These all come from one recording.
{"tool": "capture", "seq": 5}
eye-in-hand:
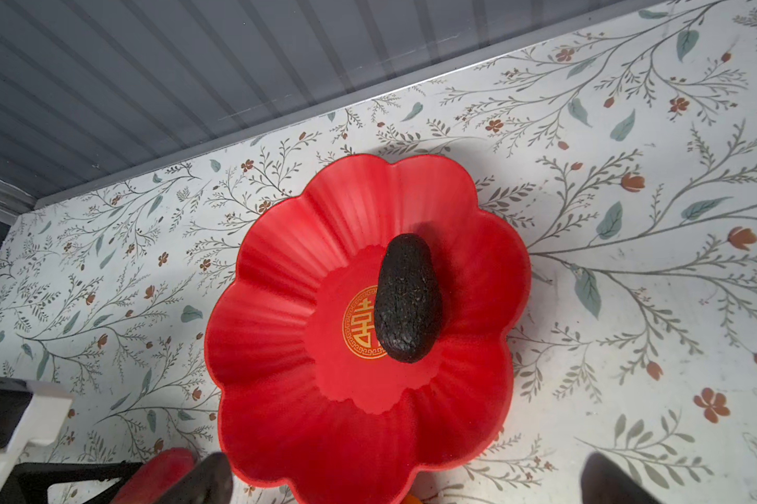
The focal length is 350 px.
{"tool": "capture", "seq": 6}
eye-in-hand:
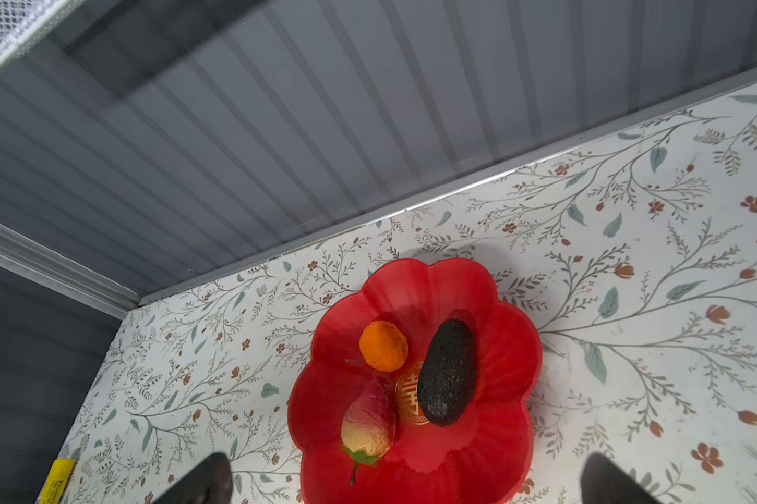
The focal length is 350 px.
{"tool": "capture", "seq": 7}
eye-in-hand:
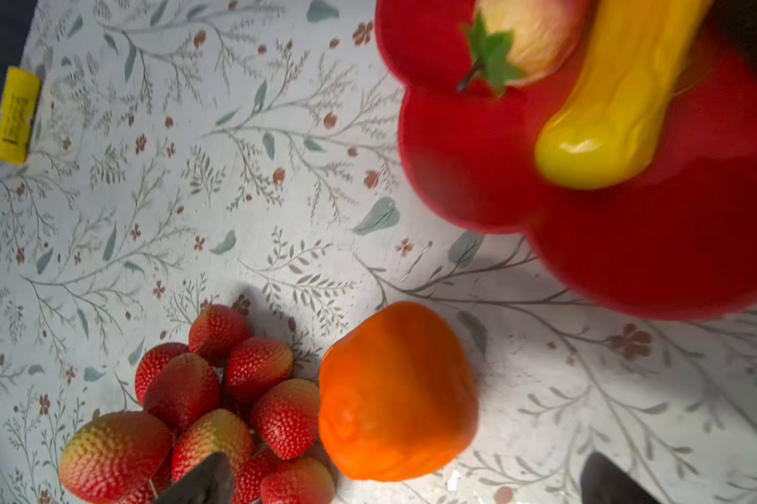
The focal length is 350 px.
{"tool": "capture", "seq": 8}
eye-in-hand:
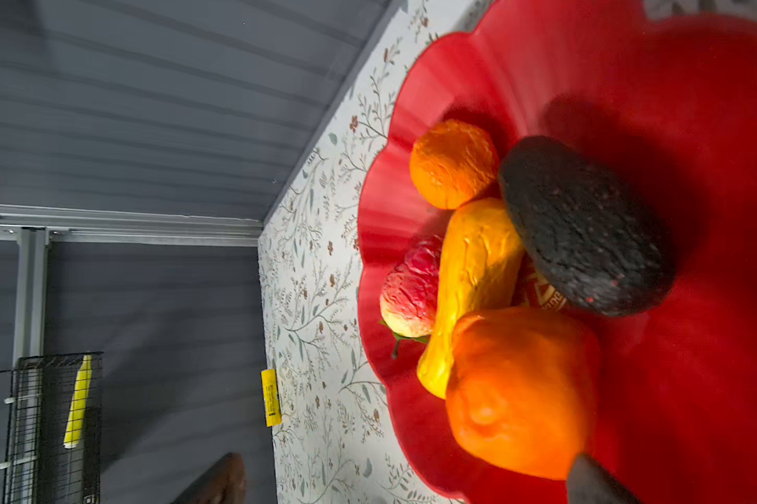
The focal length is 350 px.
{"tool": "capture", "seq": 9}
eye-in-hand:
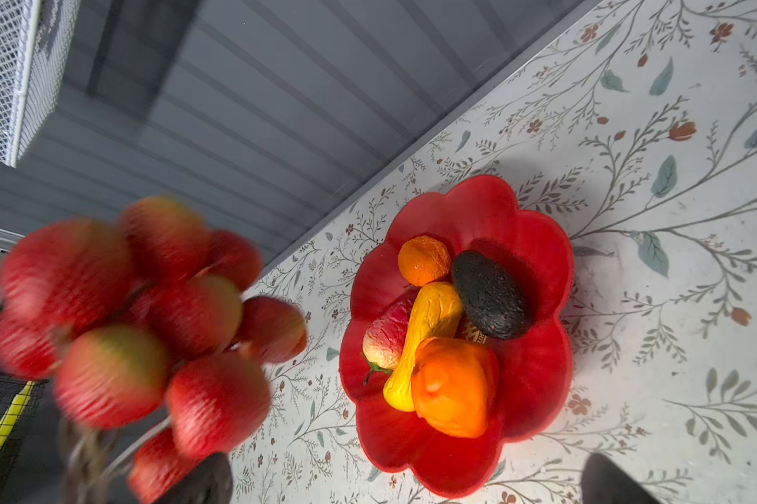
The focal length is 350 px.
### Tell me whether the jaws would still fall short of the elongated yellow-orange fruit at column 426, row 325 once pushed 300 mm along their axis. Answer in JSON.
{"estimate": false}

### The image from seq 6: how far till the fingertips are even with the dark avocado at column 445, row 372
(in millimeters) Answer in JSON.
{"estimate_mm": 174}

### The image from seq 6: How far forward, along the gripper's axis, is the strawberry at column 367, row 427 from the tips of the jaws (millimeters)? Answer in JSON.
{"estimate_mm": 161}

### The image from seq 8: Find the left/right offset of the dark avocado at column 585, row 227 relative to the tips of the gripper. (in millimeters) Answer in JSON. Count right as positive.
{"right_mm": 71}

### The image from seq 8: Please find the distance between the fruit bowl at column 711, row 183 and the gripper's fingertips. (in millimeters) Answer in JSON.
{"estimate_mm": 135}

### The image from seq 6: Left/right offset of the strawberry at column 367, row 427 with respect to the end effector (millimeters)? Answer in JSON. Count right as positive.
{"right_mm": -33}

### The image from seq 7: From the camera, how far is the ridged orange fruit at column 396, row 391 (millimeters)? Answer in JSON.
{"estimate_mm": 133}

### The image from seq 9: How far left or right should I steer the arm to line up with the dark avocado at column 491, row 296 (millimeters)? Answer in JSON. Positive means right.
{"right_mm": 67}

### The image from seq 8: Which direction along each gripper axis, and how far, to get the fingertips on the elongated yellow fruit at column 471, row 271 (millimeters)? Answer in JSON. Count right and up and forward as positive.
{"right_mm": 37, "up_mm": 3, "forward_mm": 108}

